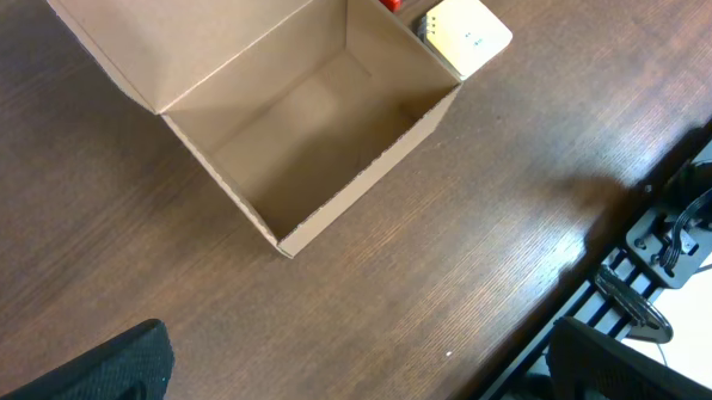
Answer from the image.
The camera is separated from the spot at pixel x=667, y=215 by 36.4cm.
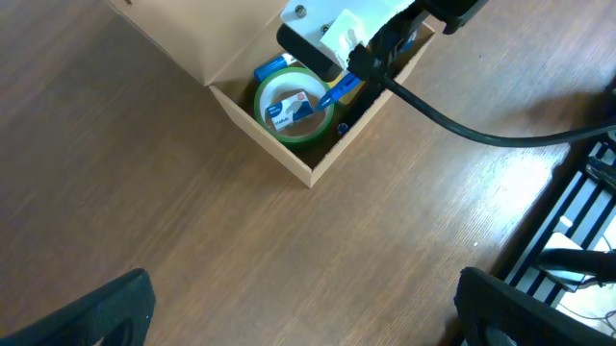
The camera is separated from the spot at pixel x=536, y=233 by 35.6cm.
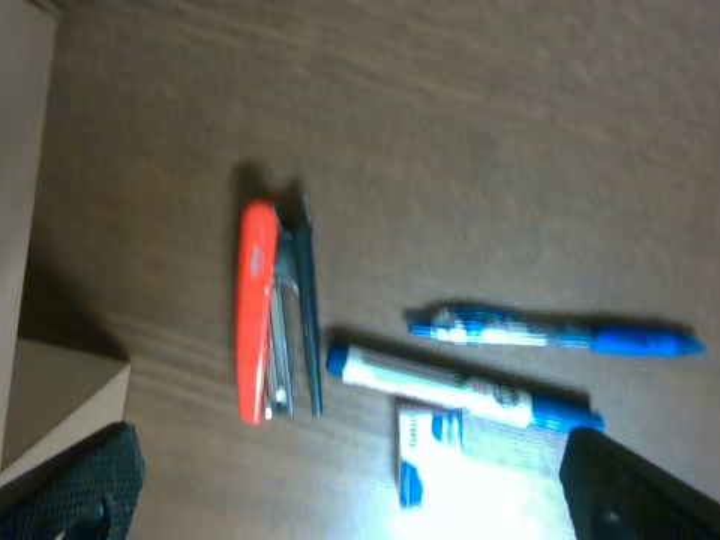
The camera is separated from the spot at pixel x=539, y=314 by 24.0cm.
